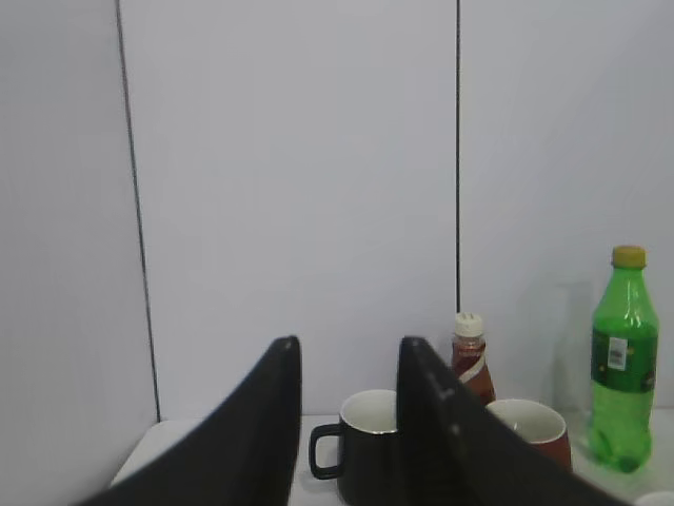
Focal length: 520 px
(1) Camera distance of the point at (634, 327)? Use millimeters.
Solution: approx. 524 mm
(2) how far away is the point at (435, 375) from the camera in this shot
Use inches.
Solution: approx. 4 in
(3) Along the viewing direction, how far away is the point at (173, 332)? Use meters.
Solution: approx. 0.67 m
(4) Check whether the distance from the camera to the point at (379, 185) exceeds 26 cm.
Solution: yes
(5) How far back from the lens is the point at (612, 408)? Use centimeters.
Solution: approx. 55 cm
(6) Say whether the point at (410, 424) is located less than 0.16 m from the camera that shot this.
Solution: yes
